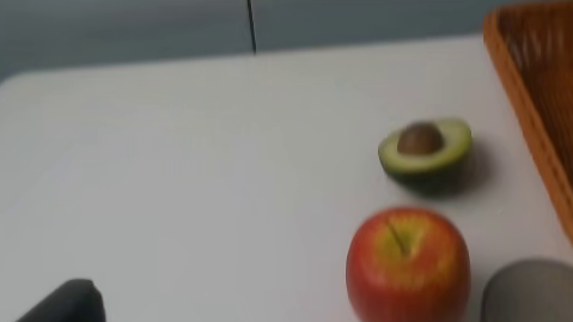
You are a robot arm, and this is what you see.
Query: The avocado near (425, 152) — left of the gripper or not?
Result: No
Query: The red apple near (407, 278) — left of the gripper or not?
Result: No
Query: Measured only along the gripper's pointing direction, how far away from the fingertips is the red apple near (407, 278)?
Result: 256 mm
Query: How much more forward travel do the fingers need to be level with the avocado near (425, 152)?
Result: 386 mm
